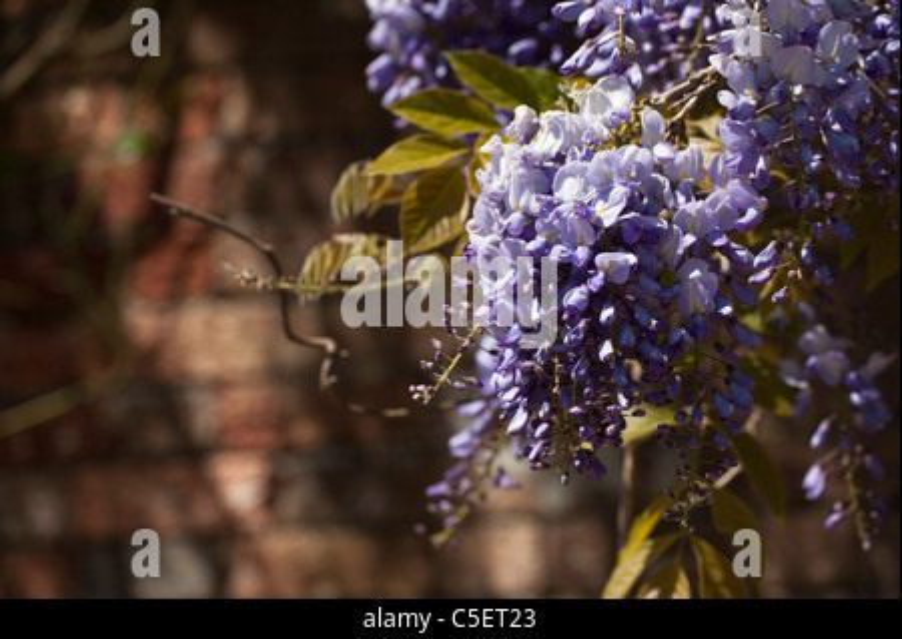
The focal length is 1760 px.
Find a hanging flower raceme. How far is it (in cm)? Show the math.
Pixel: (606, 285)
Opposite edges: (578, 469), (626, 81)
Apparent span = sqrt((626 - 578)^2 + (469 - 81)^2) = 391 px
True span ≈ 18.0 cm
Depth = focal length * true span / apparent span = 1760 * 18.0 / 391 = 81.0 cm
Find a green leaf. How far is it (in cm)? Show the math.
Pixel: (445, 113)
Opposite edges: (391, 105), (500, 125)
Apparent span = sqrt((500 - 391)^2 + (125 - 105)^2) = 111 px
True span ≈ 5.9 cm
Depth = focal length * true span / apparent span = 1760 * 5.9 / 111 = 93.5 cm
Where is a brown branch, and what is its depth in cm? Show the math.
Pixel: (283, 309)
Opposite edges: (155, 193), (387, 417)
Apparent span = sqrt((387 - 155)^2 + (417 - 193)^2) = 322 px
True span ≈ 18.3 cm
Depth = focal length * true span / apparent span = 1760 * 18.3 / 322 = 100.0 cm
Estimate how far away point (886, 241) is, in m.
0.995
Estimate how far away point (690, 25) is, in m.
0.914
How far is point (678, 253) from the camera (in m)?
0.801
